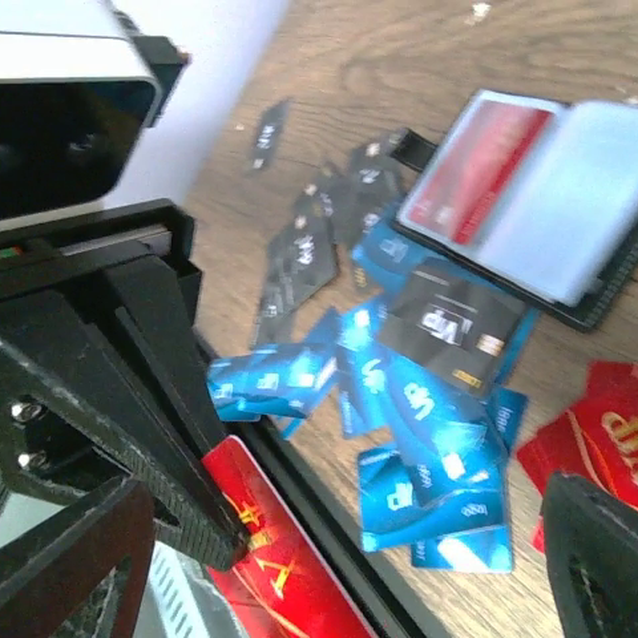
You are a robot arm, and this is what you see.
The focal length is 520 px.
- To be at the red credit card at column 283, row 572, must the dark card at column 452, row 322 go farther from the camera or closer to it?
[A] farther
[B] closer
- B
- Does the gripper lie to the right of the card holder at column 414, row 152 in the frame?
[A] No
[B] Yes
- A
- For the red credit card at column 283, row 572, the stationary target, which direction must the dark card at column 452, row 322 be moved horizontally in the image?
[A] right
[B] left
- B
- Would the gripper fingertips undershoot the card holder at column 414, row 152 given a forward move of 10 centimetres?
[A] Yes
[B] No
- A
